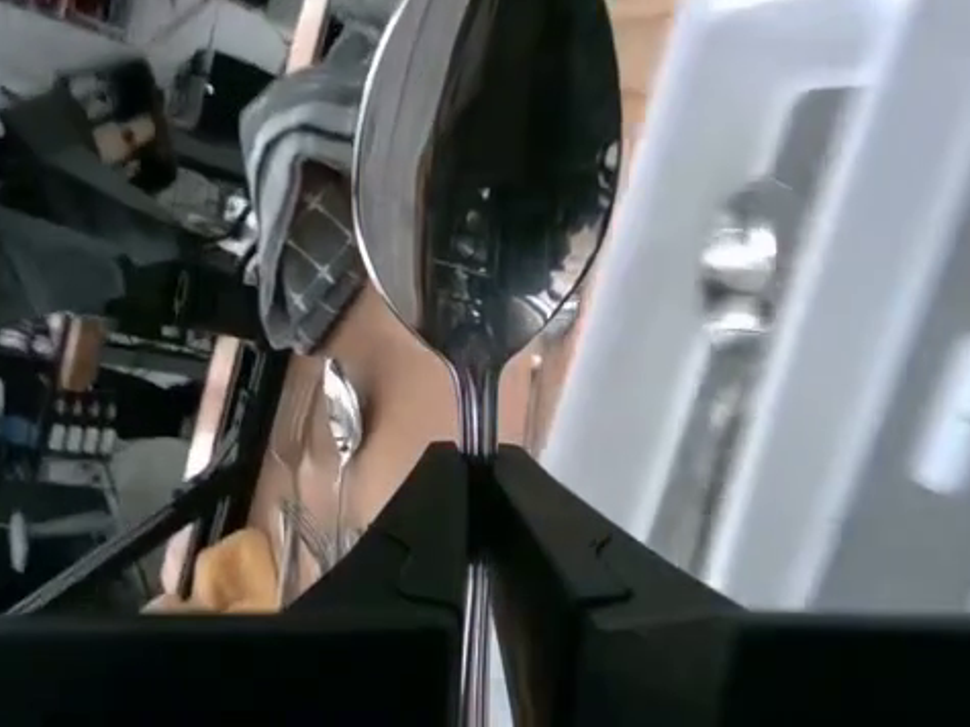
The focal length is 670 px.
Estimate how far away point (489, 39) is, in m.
0.093
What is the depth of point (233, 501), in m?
0.555
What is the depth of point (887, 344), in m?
0.181
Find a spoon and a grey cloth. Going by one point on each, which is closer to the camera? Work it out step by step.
Spoon: pixel (487, 148), depth ≈ 9.6 cm
Grey cloth: pixel (301, 117), depth ≈ 39.7 cm
Compare the depths: 9.6 < 39.7
Answer: spoon
